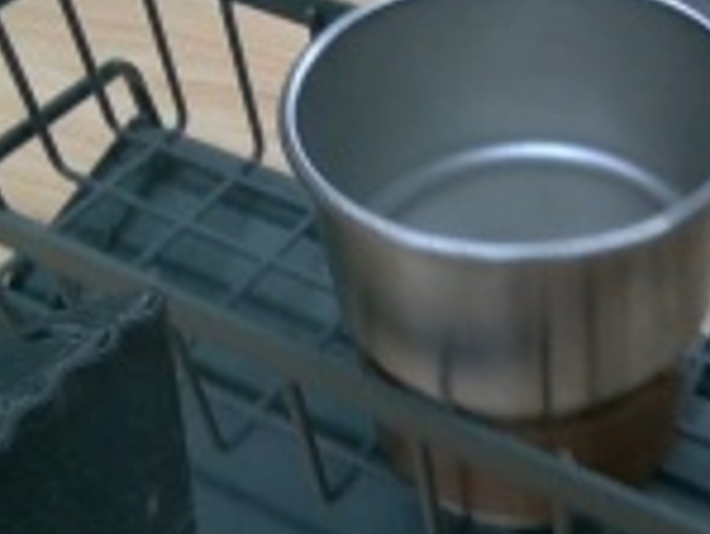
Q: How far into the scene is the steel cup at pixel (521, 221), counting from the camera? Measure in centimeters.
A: 20.6 cm
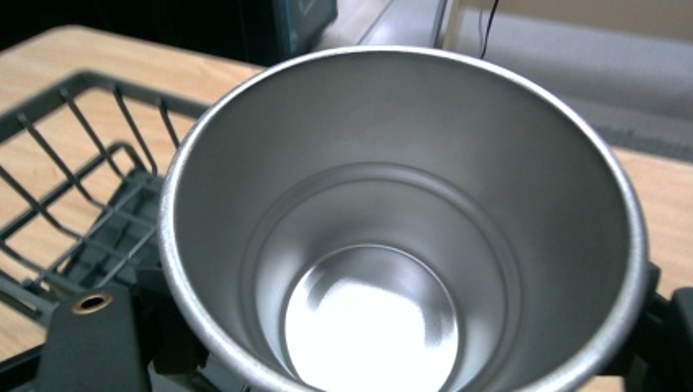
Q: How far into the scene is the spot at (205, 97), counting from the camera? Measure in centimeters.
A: 33.4 cm
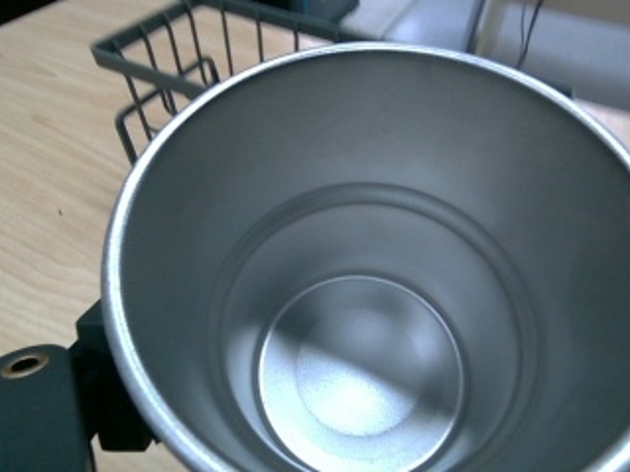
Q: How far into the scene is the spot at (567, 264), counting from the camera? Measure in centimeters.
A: 6.7 cm
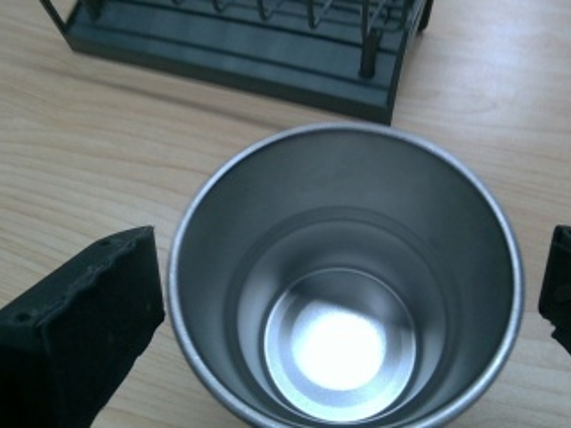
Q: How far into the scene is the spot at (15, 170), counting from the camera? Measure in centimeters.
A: 23.0 cm
